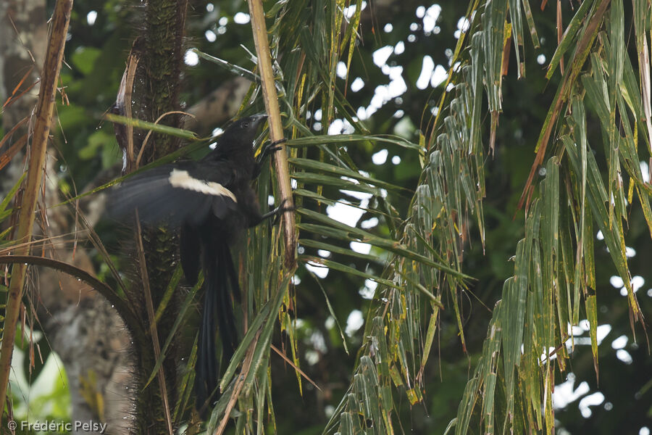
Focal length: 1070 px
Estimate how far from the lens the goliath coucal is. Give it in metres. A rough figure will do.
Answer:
2.2 m
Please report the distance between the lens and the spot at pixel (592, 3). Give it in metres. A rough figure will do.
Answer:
1.8 m
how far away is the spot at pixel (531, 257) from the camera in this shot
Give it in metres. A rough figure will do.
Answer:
1.8 m
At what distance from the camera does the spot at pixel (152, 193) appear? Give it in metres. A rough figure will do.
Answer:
1.9 m
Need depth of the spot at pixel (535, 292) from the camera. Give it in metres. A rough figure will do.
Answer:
1.8 m
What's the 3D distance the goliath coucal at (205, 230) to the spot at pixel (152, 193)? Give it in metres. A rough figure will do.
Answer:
0.3 m
